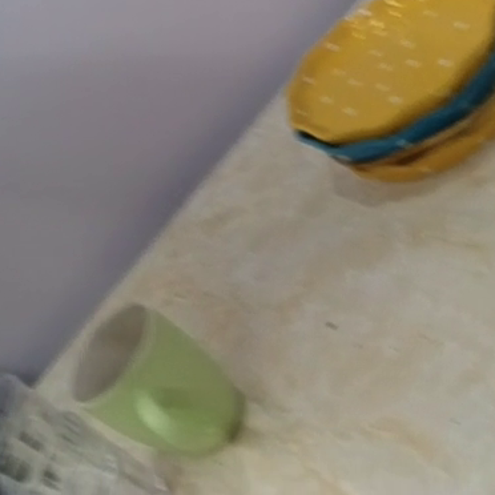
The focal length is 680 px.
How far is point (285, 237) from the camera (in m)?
0.58
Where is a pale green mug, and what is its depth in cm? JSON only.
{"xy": [144, 378], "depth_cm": 40.0}
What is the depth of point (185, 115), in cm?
80.1
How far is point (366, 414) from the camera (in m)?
0.39
